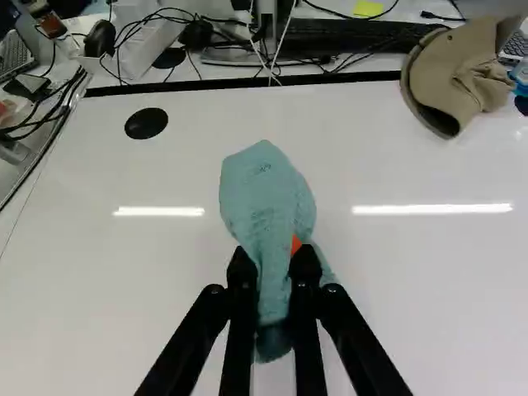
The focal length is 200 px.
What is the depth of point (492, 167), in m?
0.319
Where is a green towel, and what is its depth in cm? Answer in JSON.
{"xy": [266, 198], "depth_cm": 13.4}
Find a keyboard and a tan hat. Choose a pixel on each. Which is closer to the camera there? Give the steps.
Keyboard: at (308, 36), depth ≈ 43.4 cm
Tan hat: at (454, 80), depth ≈ 37.4 cm
Depths: 37.4 < 43.4
Closer to the camera: tan hat
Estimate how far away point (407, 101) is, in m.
0.390
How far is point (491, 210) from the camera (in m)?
0.288
